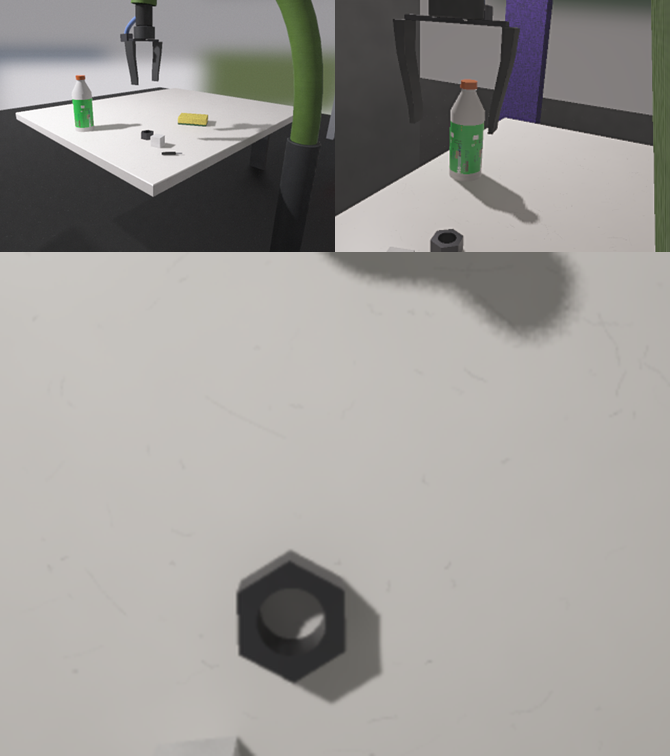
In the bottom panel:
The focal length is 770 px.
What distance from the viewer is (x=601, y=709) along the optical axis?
1.008 feet

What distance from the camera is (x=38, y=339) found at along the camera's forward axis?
0.279 meters

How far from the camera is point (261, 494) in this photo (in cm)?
29.1

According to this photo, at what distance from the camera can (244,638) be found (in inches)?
10.89

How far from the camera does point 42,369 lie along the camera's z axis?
28.1 cm

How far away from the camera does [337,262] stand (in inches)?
11.02

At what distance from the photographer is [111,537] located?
290 millimetres

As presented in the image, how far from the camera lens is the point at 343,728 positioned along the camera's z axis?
0.998 ft
